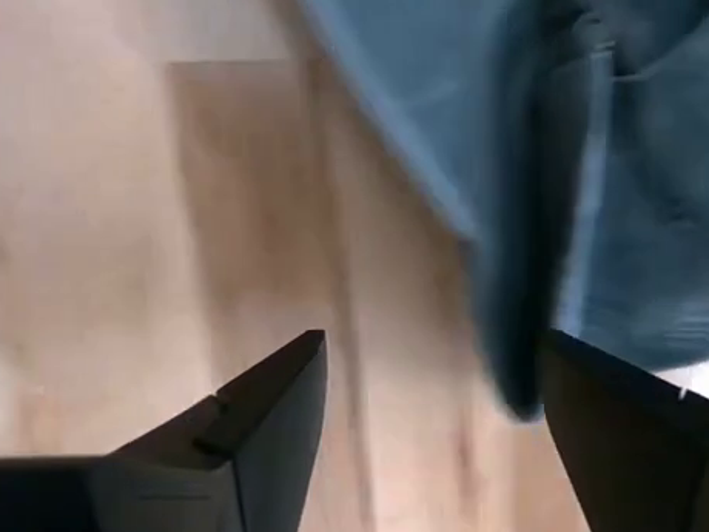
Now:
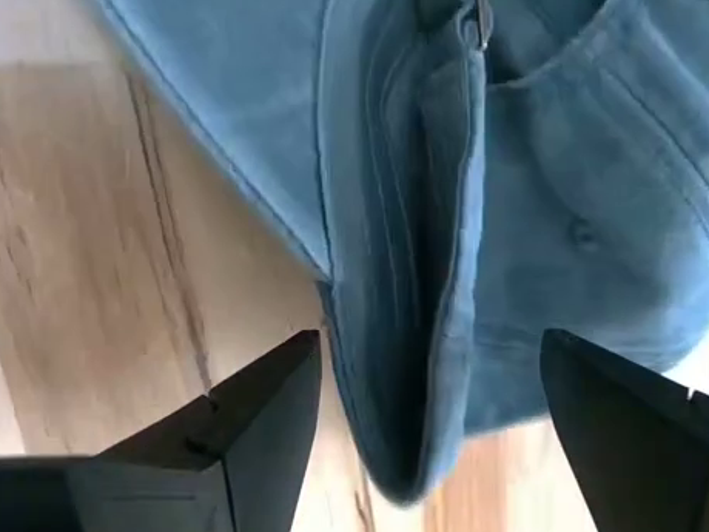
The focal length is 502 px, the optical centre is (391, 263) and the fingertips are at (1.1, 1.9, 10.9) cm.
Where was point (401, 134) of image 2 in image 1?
[521, 121]
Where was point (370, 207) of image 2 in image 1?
[500, 182]
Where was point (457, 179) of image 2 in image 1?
[575, 162]
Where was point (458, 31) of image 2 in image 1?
[578, 35]
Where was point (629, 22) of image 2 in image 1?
out of view
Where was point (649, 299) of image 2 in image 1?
out of view
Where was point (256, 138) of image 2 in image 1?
[420, 122]
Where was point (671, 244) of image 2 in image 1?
out of view
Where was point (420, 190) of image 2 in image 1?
[535, 168]
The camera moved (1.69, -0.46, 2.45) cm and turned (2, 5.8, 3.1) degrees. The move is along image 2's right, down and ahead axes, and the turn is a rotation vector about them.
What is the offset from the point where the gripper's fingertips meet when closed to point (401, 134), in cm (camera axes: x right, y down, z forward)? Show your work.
Match in image 1: (521, 121)
Lens distortion: small
With the camera's turn undone = (521, 121) rotated by (-2, -5.8, -3.1) degrees = (460, 137)
Parallax in x = 460 − 401 = 59 px
Pixels from centre = 460 − 391 = 69 px
Depth = (focal length × move right − pixels from centre × move ahead) ÷ parallax = (502 × 1.69 − 69 × 2.45) ÷ 59 = (848.38 − 169.05) ÷ 59 = 679.33 ÷ 59 = 11.5 cm
Right of the camera = (x − centre x) × depth ÷ focal length = (401 − 391) × 11.5 ÷ 502 = 0.2 cm
Down from the camera = (y − centre y) × depth ÷ focal length = (134 − 263) × 11.5 ÷ 502 = -3.0 cm
From the fingertips = (right, down, depth) − fingertips = (0.2, -3.0, 11.5) − (1.1, 1.9, 10.9) = (-0.9, -4.9, 0.6) cm
If I closed now, would that point be between the fingertips? no
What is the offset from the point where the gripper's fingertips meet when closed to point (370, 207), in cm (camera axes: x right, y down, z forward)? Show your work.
Match in image 1: (500, 182)
Lens distortion: small
With the camera's turn undone = (500, 182) rotated by (-2, -5.8, -3.1) degrees = (443, 197)
Parallax in x = 443 − 370 = 73 px
Pixels from centre = 443 − 391 = 52 px
Depth = (focal length × move right − pixels from centre × move ahead) ÷ parallax = (502 × 1.69 − 52 × 2.45) ÷ 73 = (848.38 − 127.4) ÷ 73 = 720.98 ÷ 73 = 9.9 cm
Right of the camera = (x − centre x) × depth ÷ focal length = (370 − 391) × 9.9 ÷ 502 = -0.4 cm
Down from the camera = (y − centre y) × depth ÷ focal length = (207 − 263) × 9.9 ÷ 502 = -1.1 cm
From the fingertips = (right, down, depth) − fingertips = (-0.4, -1.1, 9.9) − (1.1, 1.9, 10.9) = (-1.5, -3.0, -1.0) cm
If I closed now, would that point be between the fingertips? no
